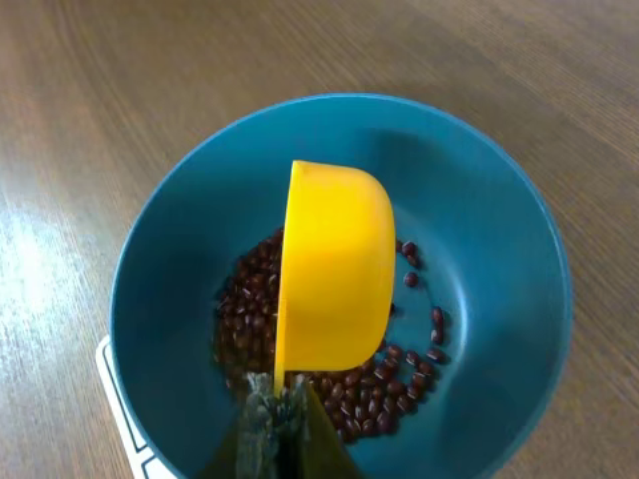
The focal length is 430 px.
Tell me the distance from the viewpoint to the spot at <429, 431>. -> 0.184 m
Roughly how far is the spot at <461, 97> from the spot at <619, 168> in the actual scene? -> 0.107 m
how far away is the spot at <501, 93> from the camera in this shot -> 0.310 m
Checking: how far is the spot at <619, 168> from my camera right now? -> 0.271 m
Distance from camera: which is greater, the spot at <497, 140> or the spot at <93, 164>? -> the spot at <93, 164>
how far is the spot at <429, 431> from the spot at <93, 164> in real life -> 0.317 m
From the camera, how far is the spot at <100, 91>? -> 0.384 m
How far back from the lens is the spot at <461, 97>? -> 0.314 m
